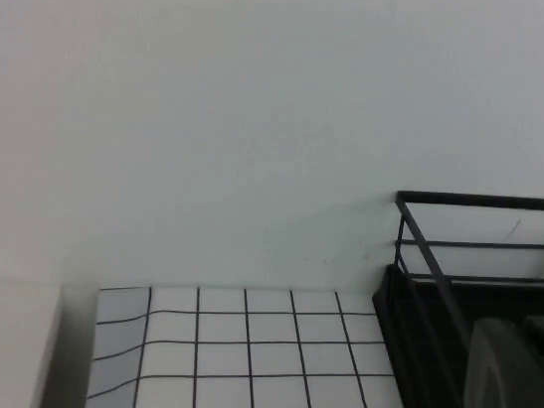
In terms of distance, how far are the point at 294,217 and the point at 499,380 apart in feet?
1.66

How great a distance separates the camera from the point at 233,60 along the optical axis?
51.2 cm

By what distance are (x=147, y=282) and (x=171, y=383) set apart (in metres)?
0.12

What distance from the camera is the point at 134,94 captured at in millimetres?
522

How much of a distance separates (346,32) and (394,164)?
0.14 metres

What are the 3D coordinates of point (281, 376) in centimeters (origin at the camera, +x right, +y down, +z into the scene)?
(0.9, 16.1, 56.1)

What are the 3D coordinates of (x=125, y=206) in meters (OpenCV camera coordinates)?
(-0.138, 0.003, 0.578)

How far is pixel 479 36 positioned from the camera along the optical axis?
0.52 meters

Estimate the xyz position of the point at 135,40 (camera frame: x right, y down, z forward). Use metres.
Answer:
(-0.111, -0.134, 0.499)

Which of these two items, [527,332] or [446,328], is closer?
[527,332]

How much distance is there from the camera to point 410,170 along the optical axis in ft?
1.91

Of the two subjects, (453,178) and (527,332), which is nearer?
(527,332)

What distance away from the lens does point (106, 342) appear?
576 mm

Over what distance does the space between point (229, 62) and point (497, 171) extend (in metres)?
0.28

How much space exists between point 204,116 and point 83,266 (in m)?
0.20

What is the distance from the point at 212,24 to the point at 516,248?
394mm

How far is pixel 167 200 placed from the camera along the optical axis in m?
0.58

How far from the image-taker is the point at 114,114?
0.53m

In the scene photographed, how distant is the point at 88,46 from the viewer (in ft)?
1.64

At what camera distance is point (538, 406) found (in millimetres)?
81
